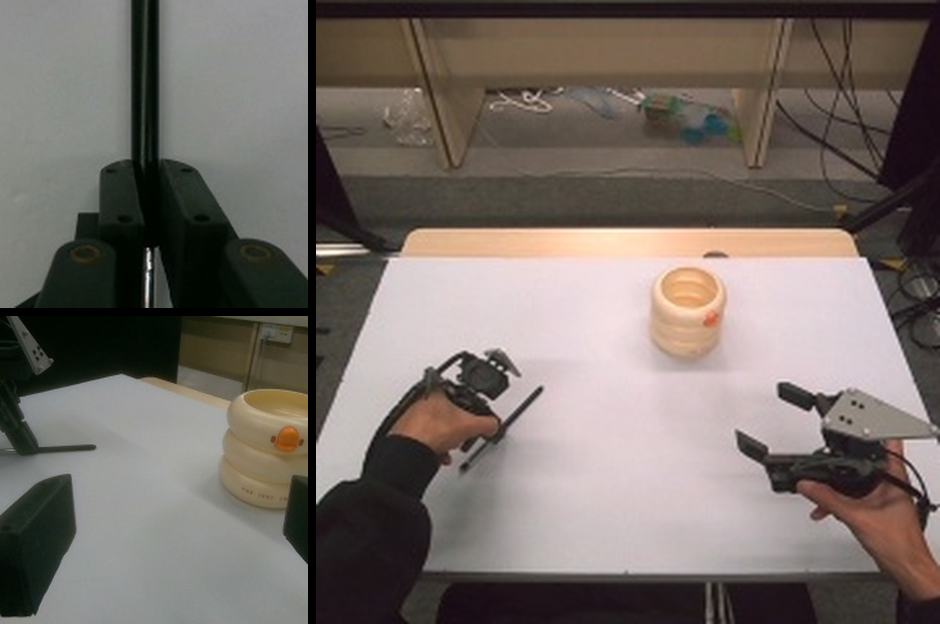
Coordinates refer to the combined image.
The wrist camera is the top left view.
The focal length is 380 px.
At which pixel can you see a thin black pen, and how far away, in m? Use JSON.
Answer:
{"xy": [144, 60], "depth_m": 0.105}

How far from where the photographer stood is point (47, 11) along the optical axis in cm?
10.5

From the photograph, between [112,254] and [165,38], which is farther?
[165,38]

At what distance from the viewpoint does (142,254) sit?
2.84 inches

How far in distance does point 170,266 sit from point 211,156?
0.131 ft

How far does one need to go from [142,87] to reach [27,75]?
32 mm

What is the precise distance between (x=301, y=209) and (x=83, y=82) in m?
0.072

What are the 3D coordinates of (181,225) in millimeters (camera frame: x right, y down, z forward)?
(5, 14, 73)

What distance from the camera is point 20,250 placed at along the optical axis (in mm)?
107

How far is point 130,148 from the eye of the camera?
105 millimetres

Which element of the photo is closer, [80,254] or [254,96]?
[80,254]

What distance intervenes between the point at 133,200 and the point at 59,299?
1.15 inches

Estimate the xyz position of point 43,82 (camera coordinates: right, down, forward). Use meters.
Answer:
(-0.031, -0.020, 0.106)

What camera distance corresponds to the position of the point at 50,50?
0.346 ft

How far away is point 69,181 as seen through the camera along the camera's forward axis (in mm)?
108

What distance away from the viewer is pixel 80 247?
0.219 ft

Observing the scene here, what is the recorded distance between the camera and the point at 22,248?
0.107 metres
